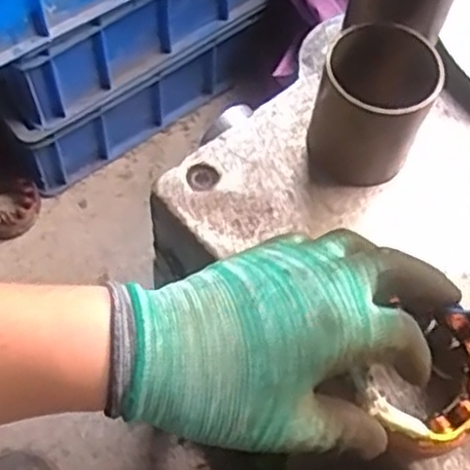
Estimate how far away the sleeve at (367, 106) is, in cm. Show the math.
Edge pixels: (372, 24), (372, 187)
True size ≈ 10.6 cm
Apparent size = 187 − 24 = 163 px
Focal length ≈ 720 px
Depth = focal length × true size / apparent size = 720 × 10.6 / 163 = 46.8 cm
